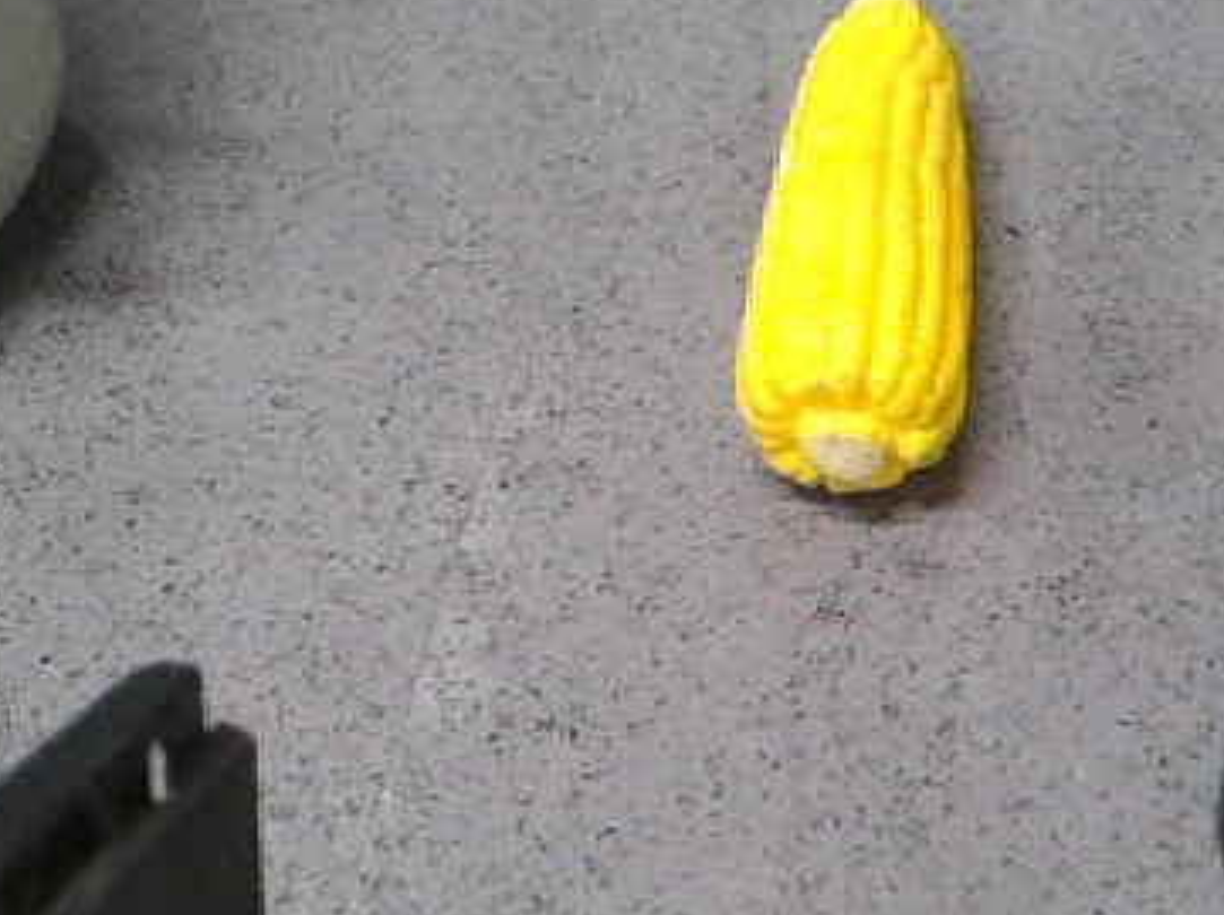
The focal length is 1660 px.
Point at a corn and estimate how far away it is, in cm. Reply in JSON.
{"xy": [856, 337], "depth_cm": 35.2}
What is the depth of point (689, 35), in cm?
52.1
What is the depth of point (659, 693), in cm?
34.3
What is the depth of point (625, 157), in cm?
47.7
